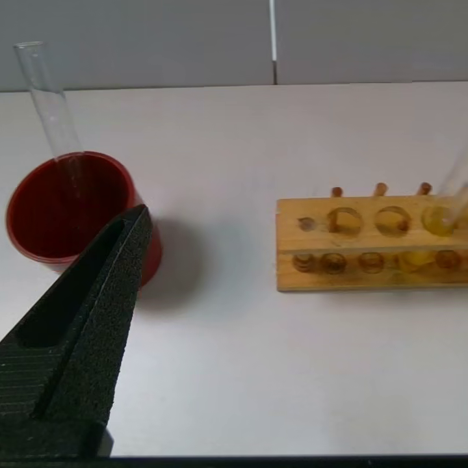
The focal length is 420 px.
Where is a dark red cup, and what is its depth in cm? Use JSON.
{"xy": [60, 210], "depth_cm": 30.8}
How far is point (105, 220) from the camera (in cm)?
34.6
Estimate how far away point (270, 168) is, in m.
0.383
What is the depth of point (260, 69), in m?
0.408
